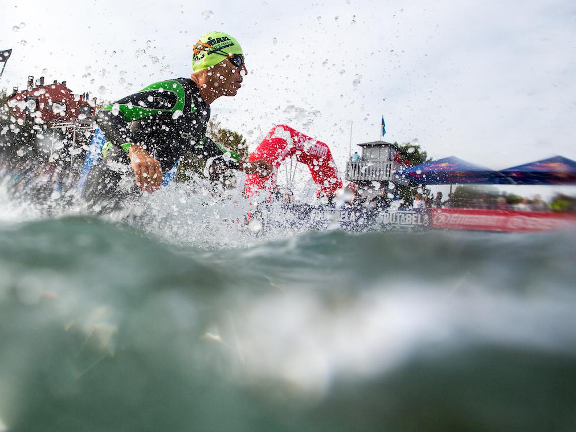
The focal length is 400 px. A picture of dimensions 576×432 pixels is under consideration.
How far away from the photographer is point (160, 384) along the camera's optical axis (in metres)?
0.86

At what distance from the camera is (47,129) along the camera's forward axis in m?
4.15

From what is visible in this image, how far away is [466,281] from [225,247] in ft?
4.36

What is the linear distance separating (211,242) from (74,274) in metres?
1.24

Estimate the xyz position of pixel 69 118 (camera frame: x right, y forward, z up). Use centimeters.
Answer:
(-241, 433, 107)

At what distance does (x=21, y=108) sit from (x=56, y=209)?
68.8 inches

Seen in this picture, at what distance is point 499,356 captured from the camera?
0.83 m

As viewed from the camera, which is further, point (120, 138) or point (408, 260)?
point (120, 138)

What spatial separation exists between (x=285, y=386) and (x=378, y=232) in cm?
102

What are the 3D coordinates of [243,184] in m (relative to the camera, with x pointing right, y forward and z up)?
(-0.41, 3.71, 0.29)

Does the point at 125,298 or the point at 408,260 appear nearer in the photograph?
the point at 125,298

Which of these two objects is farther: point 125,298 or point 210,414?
point 125,298

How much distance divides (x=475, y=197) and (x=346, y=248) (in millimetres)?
8442

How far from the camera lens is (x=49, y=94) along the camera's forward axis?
45.2 m

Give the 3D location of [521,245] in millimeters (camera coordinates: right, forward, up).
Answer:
(736, 1286, -94)

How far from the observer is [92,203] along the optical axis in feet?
7.75

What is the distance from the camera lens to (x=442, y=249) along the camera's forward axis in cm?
134

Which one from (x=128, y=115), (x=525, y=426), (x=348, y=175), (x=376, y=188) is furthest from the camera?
(x=348, y=175)

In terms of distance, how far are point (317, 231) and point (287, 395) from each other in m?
1.18

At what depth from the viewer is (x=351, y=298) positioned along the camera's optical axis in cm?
104

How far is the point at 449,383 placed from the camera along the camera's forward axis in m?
0.81

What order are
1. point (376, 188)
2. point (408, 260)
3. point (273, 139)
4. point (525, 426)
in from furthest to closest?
point (376, 188) > point (273, 139) > point (408, 260) > point (525, 426)

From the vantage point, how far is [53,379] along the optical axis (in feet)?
2.79
